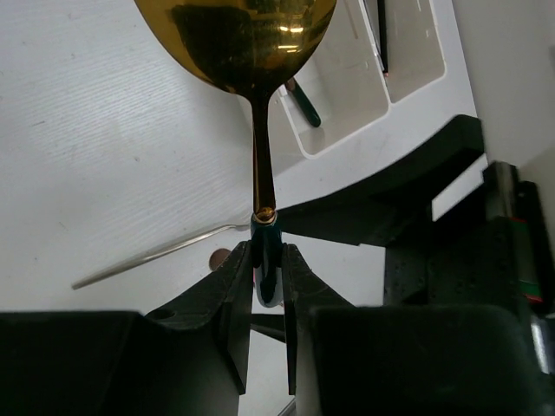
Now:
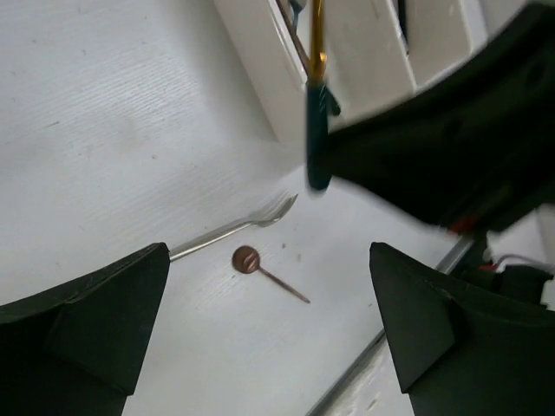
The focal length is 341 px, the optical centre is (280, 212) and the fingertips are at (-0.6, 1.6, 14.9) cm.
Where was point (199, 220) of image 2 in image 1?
[178, 222]
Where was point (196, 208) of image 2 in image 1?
[176, 210]
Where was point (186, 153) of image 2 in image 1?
[169, 157]
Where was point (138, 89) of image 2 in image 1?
[124, 94]
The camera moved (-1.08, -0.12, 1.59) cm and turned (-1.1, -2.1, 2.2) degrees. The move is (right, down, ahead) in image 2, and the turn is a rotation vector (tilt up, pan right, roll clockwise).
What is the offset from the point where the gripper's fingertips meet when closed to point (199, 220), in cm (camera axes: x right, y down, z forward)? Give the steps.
Match in image 1: (178, 222)
Lens distortion: small
Without the rotation = (178, 222) rotated by (1.1, 2.1, -2.2) degrees = (192, 219)
Parallax in x = 192 − 199 = -7 px, too small to triangulate
Estimated depth ≈ 34.1 cm
Right of the camera = (x − centre x) × depth / focal length = (199 − 280) × 34.1 / 341 = -8.1 cm
Down from the camera = (y − centre y) × depth / focal length = (220 − 212) × 34.1 / 341 = 0.8 cm
From the fingertips = (right, down, depth) − fingertips = (-8.1, 0.8, 34.1) − (-0.6, 1.6, 14.9) = (-7.5, -0.8, 19.2) cm
Between the fingers? no
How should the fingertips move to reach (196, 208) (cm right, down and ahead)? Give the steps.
Match in image 1: (176, 210)
Lens distortion: small
Without the rotation = (176, 210) rotated by (1.1, 2.1, -2.2) degrees = (189, 207)
Parallax in x = 189 − 196 = -7 px, too small to triangulate
Estimated depth ≈ 34.0 cm
Right of the camera = (x − centre x) × depth / focal length = (196 − 280) × 34.0 / 341 = -8.4 cm
Down from the camera = (y − centre y) × depth / focal length = (208 − 212) × 34.0 / 341 = -0.4 cm
From the fingertips = (right, down, depth) − fingertips = (-8.4, -0.4, 34.0) − (-0.6, 1.6, 14.9) = (-7.8, -2.0, 19.1) cm
Between the fingers? no
